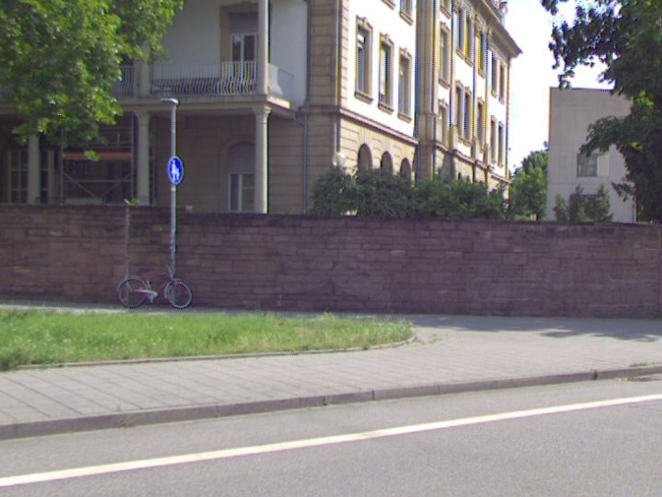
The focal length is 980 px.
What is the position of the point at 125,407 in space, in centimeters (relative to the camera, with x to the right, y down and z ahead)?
(-196, 147, 953)

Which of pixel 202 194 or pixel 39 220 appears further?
pixel 202 194

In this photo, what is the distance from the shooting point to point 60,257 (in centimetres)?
2378

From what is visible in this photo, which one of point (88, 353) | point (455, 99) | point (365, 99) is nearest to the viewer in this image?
point (88, 353)

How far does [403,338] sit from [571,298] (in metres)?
8.78

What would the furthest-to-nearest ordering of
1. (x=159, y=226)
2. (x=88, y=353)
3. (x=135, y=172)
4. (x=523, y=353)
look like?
(x=135, y=172), (x=159, y=226), (x=523, y=353), (x=88, y=353)

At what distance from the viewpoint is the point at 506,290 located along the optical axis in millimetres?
23128

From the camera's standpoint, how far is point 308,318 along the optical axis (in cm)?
1883

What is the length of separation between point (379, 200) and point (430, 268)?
196cm

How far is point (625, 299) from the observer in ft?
77.9

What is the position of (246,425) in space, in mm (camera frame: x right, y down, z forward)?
(-779, 1605, 9215)

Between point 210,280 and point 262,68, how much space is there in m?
11.7

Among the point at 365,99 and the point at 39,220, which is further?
the point at 365,99

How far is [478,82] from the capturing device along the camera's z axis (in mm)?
56345

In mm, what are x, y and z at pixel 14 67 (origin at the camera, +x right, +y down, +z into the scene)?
(-7565, -4177, 24235)

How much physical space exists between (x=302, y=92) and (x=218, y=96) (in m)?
3.67

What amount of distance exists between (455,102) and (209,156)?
715 inches

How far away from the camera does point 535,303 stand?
23.3 meters

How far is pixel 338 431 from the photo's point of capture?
8.86 metres

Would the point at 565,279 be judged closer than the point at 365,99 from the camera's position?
Yes

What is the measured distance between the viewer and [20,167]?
36670 mm

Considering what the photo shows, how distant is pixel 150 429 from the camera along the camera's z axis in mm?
8983

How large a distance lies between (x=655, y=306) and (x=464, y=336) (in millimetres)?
9161
